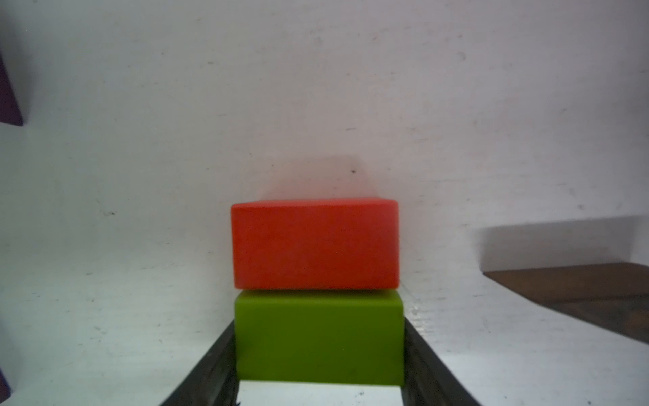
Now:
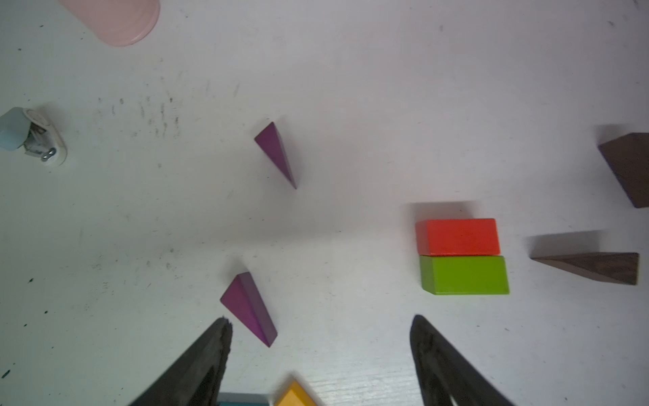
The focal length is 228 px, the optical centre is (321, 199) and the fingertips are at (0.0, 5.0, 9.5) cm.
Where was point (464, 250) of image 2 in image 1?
[315, 277]
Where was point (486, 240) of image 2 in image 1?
[371, 253]
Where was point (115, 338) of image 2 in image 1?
out of view
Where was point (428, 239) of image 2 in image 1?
[235, 253]
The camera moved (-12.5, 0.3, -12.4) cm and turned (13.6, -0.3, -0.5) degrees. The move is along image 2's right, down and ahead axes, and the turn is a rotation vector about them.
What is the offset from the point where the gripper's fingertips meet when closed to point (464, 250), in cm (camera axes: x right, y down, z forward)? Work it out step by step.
Same point in image 1: (315, 277)
Lens distortion: small
Without the rotation = (315, 277) rotated by (-13.6, 0.3, 0.5) degrees = (315, 344)
Shift in x = 315 - 464 = -149 px
Pixels from centre = 315 - 321 = -6 px
Depth = (focal length × move right - pixels from centre × move ahead) / shift = (228 × (-12.5) - (-6) × (-12.4)) / (-149) = (-2850 - 74.4) / (-149) = -2924.4 / (-149) = 19.6 cm
Right of the camera ≈ 12.4 cm
Down from the camera ≈ 4.1 cm
From the fingertips = (right, down, depth) - fingertips = (12.4, 4.1, 19.6) - (0.0, 5.0, 9.5) = (12.4, -0.9, 10.1) cm
Between the fingers? no
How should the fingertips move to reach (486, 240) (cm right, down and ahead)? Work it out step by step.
Same point in image 1: (371, 253)
Lens distortion: small
Without the rotation = (371, 253) rotated by (-13.6, 0.3, 0.5) degrees = (376, 315)
Shift in x = 376 - 486 = -110 px
Pixels from centre = 376 - 321 = 55 px
Depth = (focal length × move right - pixels from centre × move ahead) / shift = (228 × (-12.5) - 55 × (-12.4)) / (-110) = (-2850 - (-682)) / (-110) = -2168 / (-110) = 19.7 cm
Right of the camera ≈ 14.4 cm
Down from the camera ≈ 3.3 cm
From the fingertips = (right, down, depth) - fingertips = (14.4, 3.3, 19.7) - (0.0, 5.0, 9.5) = (14.4, -1.7, 10.2) cm
Between the fingers? no
